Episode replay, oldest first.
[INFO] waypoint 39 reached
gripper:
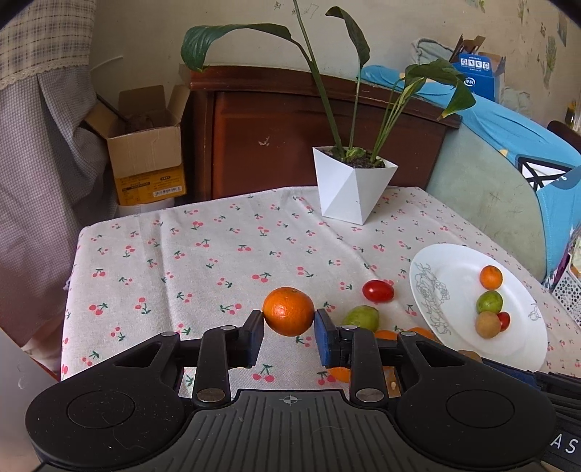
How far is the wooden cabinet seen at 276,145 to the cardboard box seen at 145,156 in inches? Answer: 8.5 inches.
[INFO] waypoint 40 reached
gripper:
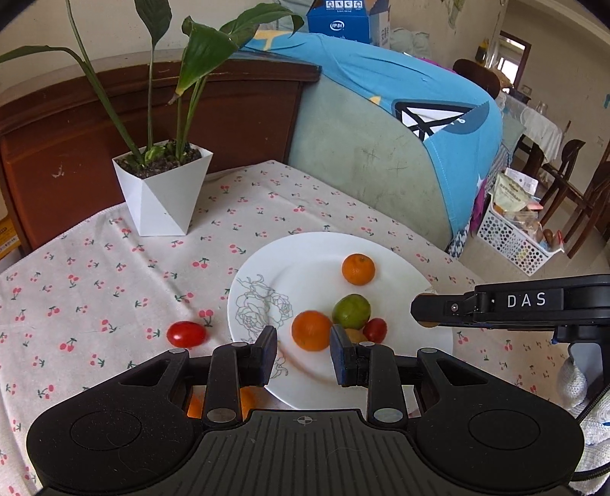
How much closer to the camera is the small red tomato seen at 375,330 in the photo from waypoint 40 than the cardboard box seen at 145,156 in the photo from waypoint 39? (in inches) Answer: 5.8 inches.
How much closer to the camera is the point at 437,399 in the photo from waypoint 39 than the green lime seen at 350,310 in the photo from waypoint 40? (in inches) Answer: 6.5 inches.
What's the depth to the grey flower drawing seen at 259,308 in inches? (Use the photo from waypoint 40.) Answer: 9.0 inches.
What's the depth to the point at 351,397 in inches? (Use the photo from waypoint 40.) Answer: 7.3 inches.
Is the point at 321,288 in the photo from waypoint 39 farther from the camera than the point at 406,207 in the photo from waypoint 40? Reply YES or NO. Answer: NO.
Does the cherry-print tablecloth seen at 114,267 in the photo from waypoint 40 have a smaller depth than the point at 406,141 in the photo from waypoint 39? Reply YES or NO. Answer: YES.
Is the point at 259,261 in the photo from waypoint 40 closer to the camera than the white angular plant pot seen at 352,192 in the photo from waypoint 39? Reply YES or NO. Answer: YES.
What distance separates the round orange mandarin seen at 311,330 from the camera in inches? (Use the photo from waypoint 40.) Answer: 8.2 inches.
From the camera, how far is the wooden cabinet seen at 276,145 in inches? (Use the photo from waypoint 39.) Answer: 13.1 inches.
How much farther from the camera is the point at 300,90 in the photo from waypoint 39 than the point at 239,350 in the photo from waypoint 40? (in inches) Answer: 7.0 inches.
